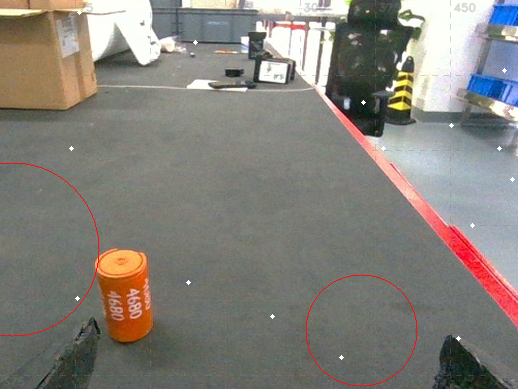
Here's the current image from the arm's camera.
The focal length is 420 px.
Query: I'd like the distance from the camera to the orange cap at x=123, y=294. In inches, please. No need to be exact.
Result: 15 in.
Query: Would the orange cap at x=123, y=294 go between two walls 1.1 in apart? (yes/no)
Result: No.
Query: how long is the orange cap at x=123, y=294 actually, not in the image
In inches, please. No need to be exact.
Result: 4 in.
